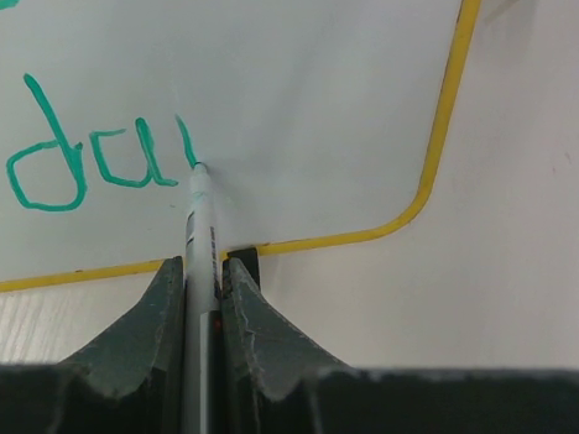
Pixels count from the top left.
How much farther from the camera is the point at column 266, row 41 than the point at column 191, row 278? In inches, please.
1.6
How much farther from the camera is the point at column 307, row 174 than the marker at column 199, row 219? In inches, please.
2.0
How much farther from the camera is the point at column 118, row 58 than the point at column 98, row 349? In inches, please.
3.2
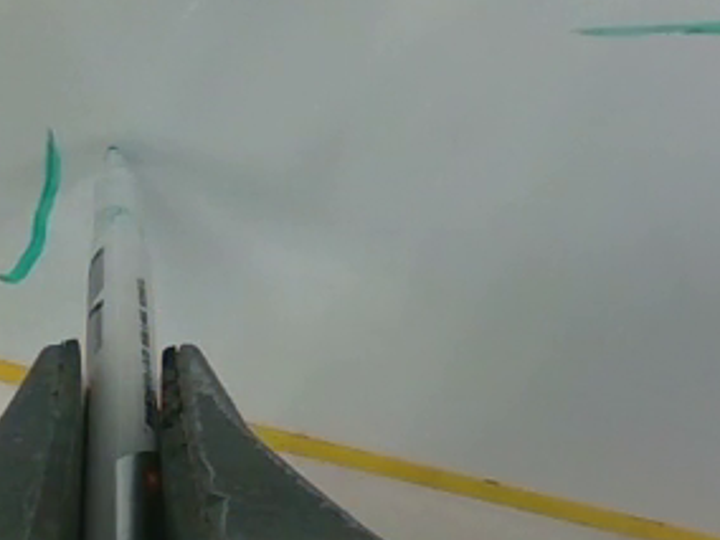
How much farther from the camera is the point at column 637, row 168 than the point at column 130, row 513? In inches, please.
3.8
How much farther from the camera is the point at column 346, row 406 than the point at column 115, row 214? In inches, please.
2.6
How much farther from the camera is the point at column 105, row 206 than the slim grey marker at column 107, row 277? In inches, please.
1.0
